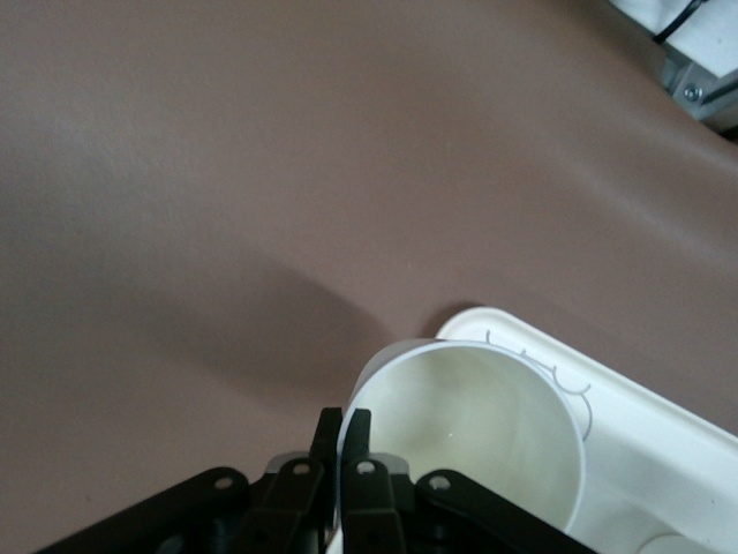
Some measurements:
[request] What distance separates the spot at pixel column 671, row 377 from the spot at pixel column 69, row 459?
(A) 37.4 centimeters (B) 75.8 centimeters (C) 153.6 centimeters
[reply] A
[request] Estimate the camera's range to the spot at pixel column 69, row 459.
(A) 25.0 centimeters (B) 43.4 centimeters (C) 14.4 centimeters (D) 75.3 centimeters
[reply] A
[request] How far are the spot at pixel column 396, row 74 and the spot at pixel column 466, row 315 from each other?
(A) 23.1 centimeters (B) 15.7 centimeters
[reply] B
